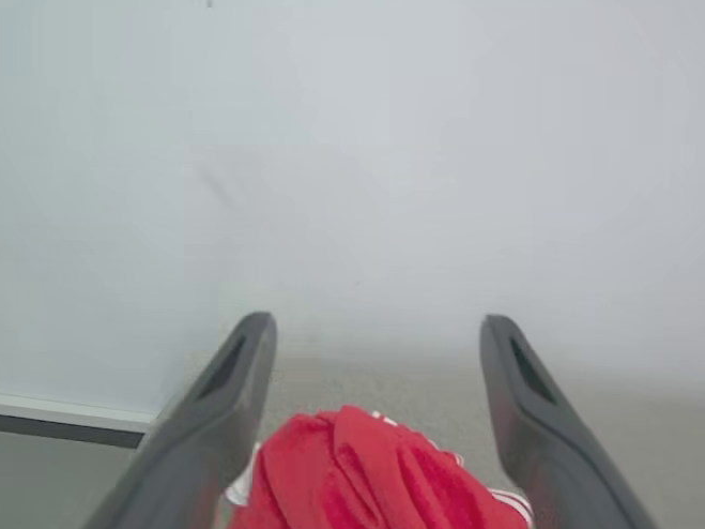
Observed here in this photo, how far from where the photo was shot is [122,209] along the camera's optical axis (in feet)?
1.719

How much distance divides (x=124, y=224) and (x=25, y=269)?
0.138m

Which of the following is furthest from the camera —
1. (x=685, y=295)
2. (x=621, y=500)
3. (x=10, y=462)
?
(x=10, y=462)

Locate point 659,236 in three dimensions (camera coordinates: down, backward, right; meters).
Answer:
(-0.027, -0.470, 0.284)

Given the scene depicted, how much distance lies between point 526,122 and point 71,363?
0.577 metres

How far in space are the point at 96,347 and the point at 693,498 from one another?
632mm

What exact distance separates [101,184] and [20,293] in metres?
0.184

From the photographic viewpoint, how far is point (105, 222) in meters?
0.534

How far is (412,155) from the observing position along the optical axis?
465 millimetres

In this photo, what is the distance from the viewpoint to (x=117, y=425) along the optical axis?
68.5cm

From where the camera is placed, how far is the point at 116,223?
53.2 centimetres

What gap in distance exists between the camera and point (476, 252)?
50.5 cm

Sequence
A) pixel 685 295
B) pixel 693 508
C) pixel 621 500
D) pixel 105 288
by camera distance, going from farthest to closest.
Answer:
pixel 105 288
pixel 685 295
pixel 693 508
pixel 621 500

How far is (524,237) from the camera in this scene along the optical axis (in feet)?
1.607

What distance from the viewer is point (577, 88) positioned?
1.369 ft

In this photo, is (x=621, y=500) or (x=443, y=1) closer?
(x=621, y=500)

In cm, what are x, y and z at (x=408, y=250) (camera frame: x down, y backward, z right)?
(-1.4, -51.2, 5.2)

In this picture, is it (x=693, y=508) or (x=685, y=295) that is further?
(x=685, y=295)

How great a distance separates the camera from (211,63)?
446 millimetres

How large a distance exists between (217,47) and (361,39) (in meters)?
0.117

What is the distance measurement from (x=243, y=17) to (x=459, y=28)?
0.555 ft

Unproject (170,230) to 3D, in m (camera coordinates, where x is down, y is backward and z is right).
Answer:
(-0.033, -0.530, -0.181)

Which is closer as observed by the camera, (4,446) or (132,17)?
(132,17)
